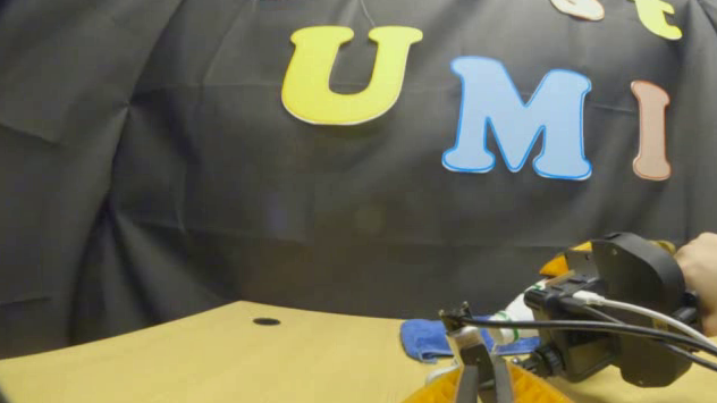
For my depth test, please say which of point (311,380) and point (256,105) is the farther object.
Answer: point (256,105)
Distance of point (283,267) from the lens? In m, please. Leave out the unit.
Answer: 0.897
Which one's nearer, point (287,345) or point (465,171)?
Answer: point (287,345)
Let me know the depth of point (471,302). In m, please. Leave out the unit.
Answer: 0.820
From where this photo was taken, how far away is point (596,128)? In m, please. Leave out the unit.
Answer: 0.795
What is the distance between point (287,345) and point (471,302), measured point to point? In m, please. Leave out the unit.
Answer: 0.454
